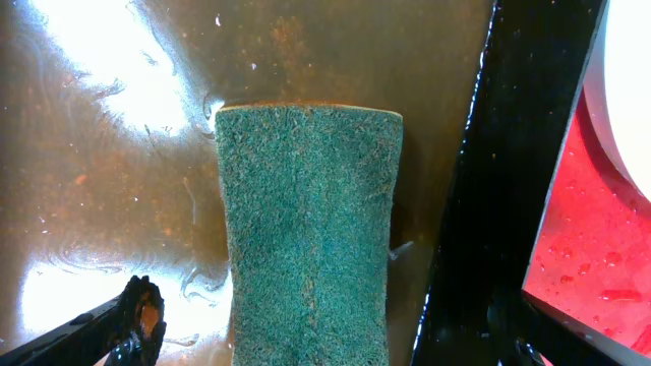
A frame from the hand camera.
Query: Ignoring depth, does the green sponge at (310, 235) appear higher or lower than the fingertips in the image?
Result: In the image, the green sponge at (310, 235) appears higher than the fingertips.
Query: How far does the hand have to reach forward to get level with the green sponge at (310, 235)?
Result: About 1.0 centimeters along the axis.
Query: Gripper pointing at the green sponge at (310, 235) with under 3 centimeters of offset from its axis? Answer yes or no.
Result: yes
